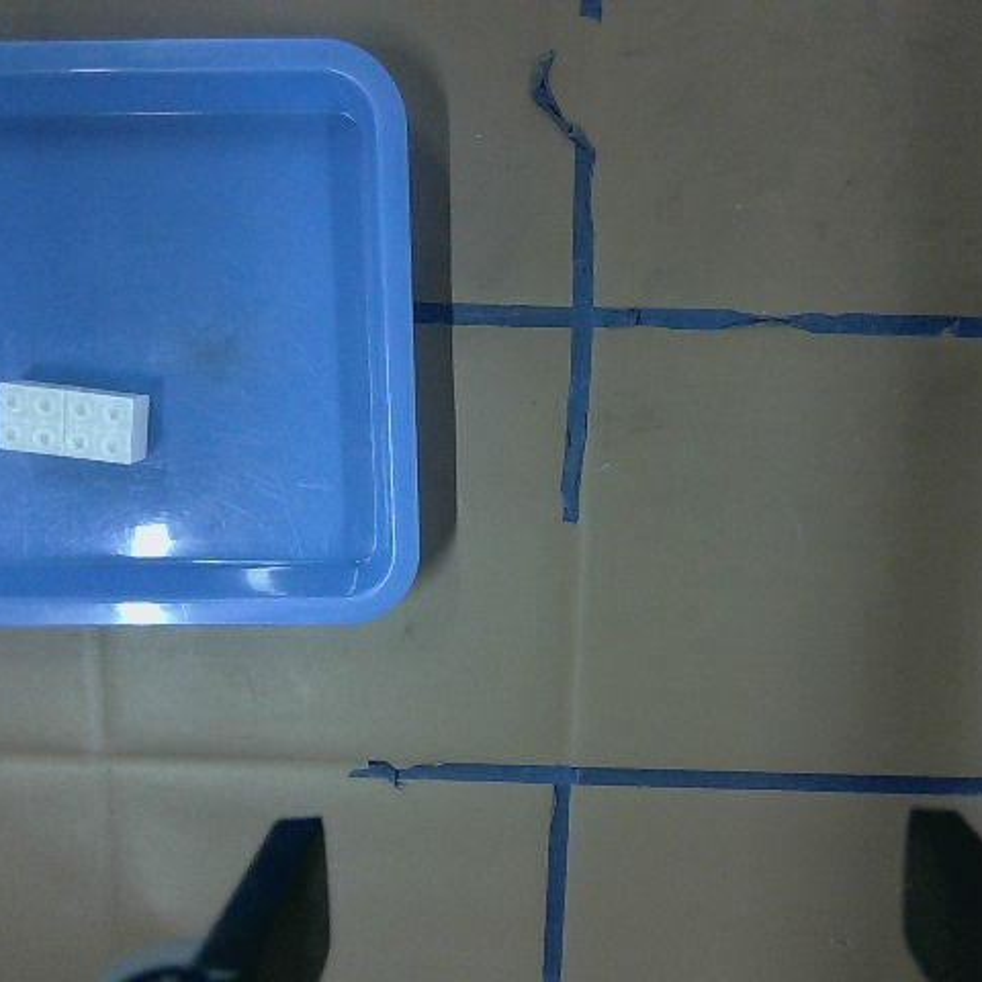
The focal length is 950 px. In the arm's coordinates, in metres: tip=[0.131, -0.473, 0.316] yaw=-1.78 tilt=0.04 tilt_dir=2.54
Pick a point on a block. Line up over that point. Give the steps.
Block: at (60, 420)
Going straight down, the gripper lands at: (575, 525)
Offset right in the image ≈ -0.244 m
Offset up in the image ≈ 0.059 m
Image right, in the arm's axes = (cos(yaw), sin(yaw)) = (cos(-1.78), sin(-1.78)) = (-0.208, -0.978)
Image up, in the arm's axes = (-sin(yaw), cos(yaw)) = (0.978, -0.208)
Move = offset right × image right + offset up × image up = -0.244 × (-0.208, -0.978) + 0.059 × (0.978, -0.208) = (0.108, 0.226) m
Target = tip + move = (0.131, -0.473) + (0.108, 0.226) = (0.239, -0.247) m
Distance to move = √(0.108² + 0.226²) = 0.250 m
Already lined up (within 0.02 m)? 0.250 ≥ 0.02, so no
